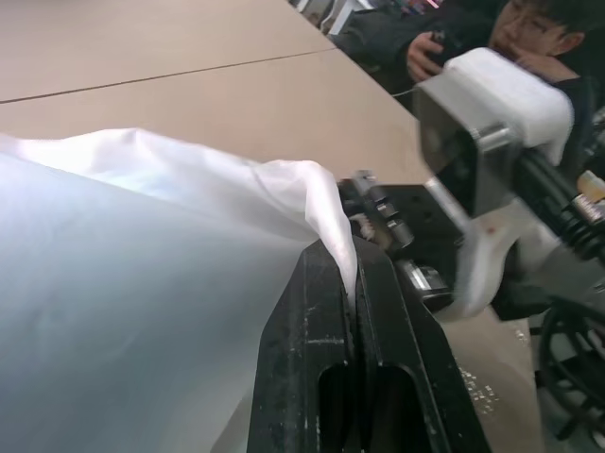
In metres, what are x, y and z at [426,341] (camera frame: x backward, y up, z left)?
(-0.061, -0.019, -0.021)

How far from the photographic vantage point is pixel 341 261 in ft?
0.25

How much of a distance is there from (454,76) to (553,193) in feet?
0.15

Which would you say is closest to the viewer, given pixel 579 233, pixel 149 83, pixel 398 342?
pixel 398 342

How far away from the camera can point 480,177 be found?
0.348ft

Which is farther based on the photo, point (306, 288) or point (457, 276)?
point (457, 276)

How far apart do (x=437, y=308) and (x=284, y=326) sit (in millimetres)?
100

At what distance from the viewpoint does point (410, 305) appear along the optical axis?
6.7cm

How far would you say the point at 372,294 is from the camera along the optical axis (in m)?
0.07

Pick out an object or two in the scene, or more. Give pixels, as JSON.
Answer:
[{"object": "person", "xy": [473, 39]}]

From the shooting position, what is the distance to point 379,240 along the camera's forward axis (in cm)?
14.5

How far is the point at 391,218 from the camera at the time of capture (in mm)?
145

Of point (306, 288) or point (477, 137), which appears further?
point (477, 137)

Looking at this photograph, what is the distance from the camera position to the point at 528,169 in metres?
0.10

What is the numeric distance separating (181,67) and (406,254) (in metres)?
0.23

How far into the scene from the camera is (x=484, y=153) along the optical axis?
99mm

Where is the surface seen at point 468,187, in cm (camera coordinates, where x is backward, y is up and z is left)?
(-11.4, 1.3, -5.2)
